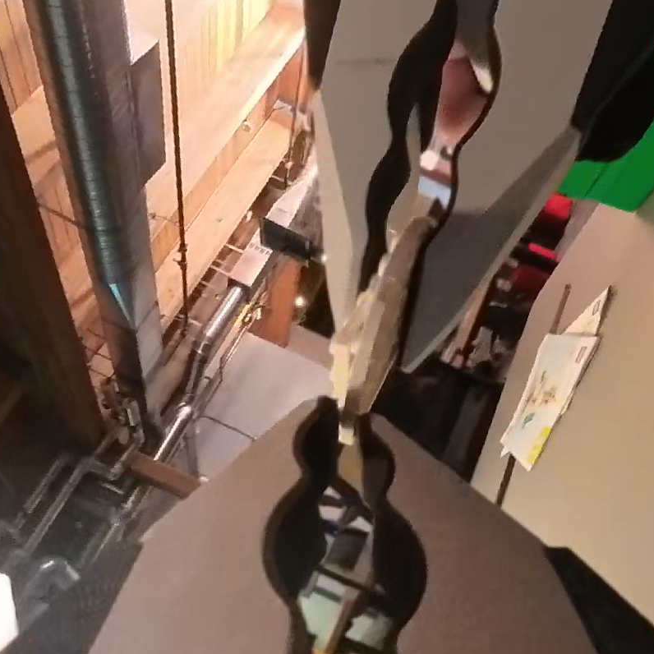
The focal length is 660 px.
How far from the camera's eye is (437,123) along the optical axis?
23.6cm

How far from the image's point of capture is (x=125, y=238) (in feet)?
13.19

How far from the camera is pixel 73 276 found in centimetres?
472.0

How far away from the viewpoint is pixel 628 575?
0.988 feet
